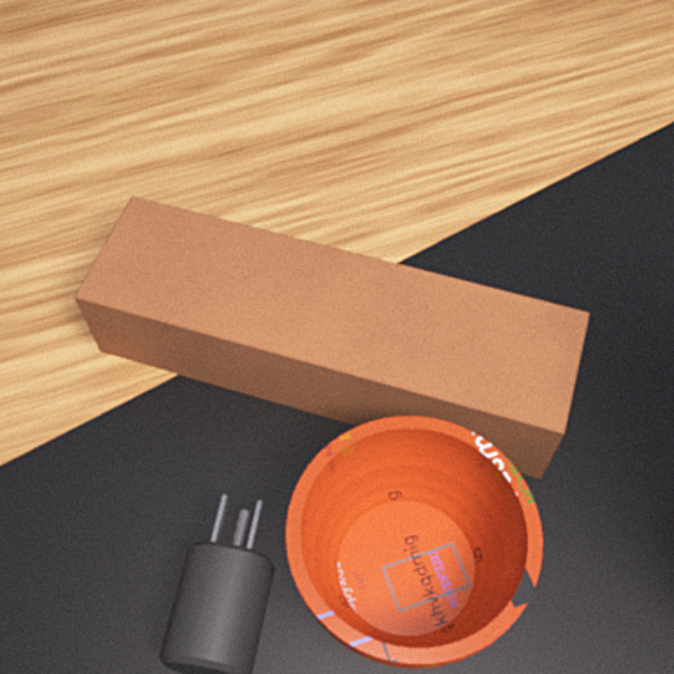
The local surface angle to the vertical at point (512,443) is 0°.
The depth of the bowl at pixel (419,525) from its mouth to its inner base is 3.8 cm.
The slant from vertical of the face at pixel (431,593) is 90°.
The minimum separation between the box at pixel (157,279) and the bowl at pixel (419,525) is 0.9 cm.
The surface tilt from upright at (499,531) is 20°.
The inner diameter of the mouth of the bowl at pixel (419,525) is 7.3 cm.
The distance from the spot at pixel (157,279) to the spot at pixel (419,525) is 13.5 cm.
